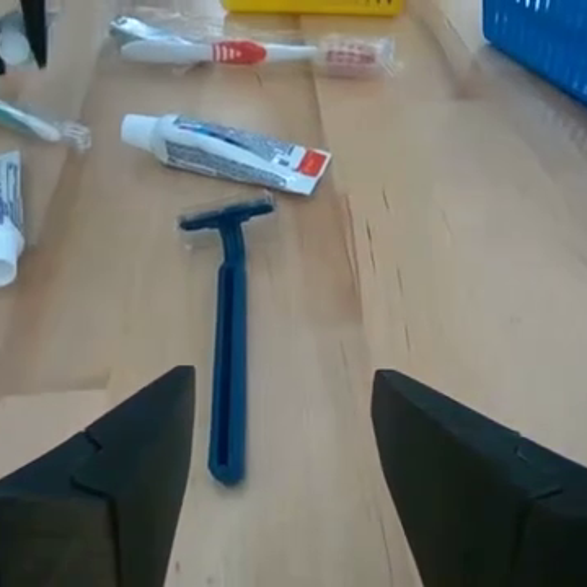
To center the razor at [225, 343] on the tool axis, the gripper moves 18 millimetres to the left and 25 millimetres down.
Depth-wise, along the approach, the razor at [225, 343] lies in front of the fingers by 73 millimetres.
